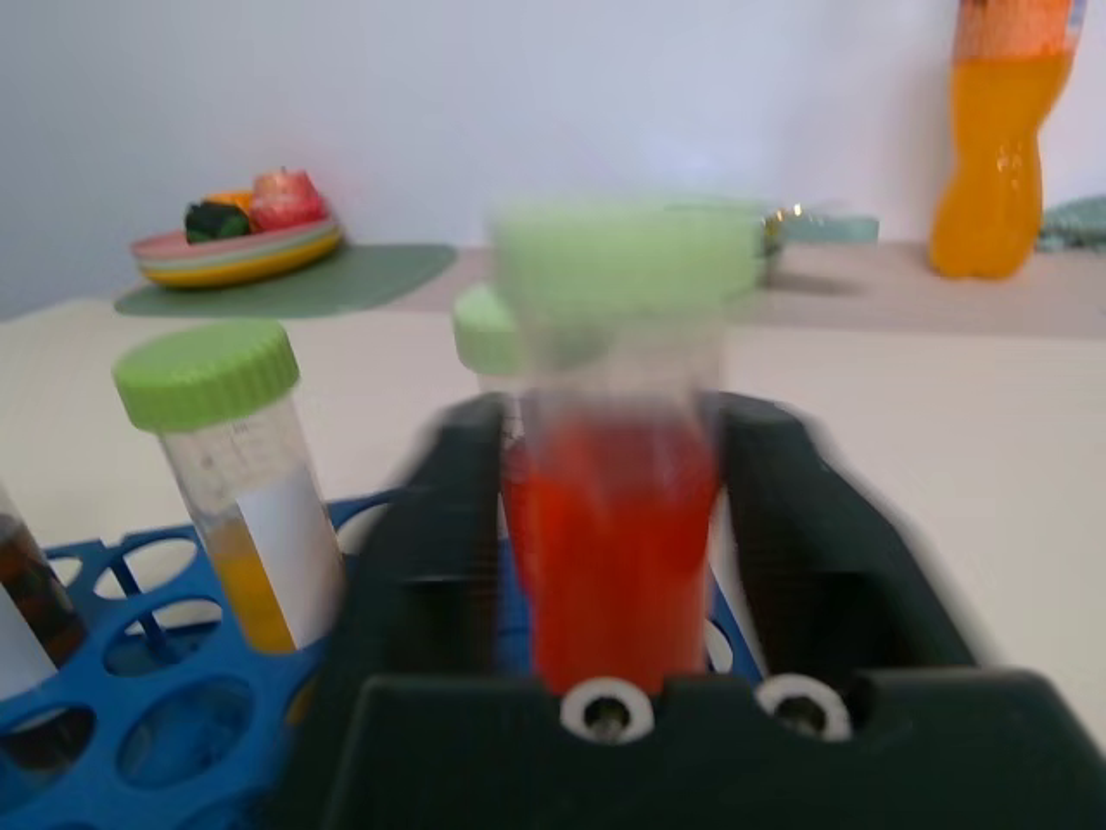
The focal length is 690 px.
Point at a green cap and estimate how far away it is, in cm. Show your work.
Pixel: (204, 376)
Endpoints: (121, 397), (293, 353)
Size in the image = √((293 − 121)² + (397 − 353)²) = 178 px
Real size ≈ 3.3 cm
Depth = focal length × real size ÷ size in the image = 690 × 3.3 ÷ 178 = 12.8 cm
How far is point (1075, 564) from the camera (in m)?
0.218
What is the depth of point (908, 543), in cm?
7.6
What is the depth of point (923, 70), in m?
0.485
